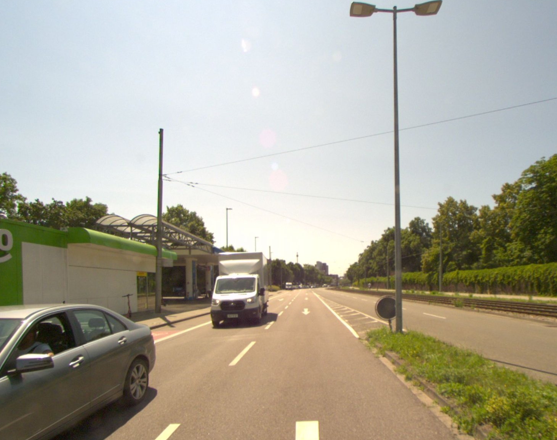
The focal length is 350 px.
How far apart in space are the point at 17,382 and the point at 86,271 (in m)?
14.9

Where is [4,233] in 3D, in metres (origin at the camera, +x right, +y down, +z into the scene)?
(-8.67, 0.57, 12.01)

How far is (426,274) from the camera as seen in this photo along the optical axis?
57158 mm

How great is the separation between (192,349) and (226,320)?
4045 mm

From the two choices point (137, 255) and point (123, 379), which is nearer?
point (123, 379)

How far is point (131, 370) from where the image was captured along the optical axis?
4487mm

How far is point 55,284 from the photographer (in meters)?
13.8

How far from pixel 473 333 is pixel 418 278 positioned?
2119 inches

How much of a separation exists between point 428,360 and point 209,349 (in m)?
6.00

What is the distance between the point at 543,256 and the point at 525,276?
10.8 ft

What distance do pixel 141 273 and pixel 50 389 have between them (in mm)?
19102

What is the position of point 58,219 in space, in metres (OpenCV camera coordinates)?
(-28.59, 0.49, 49.38)

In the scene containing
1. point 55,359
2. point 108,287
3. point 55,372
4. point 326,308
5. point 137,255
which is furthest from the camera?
point 326,308

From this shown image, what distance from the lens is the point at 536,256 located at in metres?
36.0

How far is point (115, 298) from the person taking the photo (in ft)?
59.7

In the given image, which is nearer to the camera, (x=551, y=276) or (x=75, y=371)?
(x=75, y=371)

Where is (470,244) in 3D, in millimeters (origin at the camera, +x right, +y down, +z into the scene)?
(29528, 3665, 51098)

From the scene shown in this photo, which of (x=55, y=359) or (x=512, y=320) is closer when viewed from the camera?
(x=55, y=359)

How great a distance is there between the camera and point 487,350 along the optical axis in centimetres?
751

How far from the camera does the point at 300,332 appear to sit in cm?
1182

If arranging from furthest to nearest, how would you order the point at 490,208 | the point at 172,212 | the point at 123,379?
1. the point at 172,212
2. the point at 490,208
3. the point at 123,379

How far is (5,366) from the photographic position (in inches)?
115

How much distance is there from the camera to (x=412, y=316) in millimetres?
16035
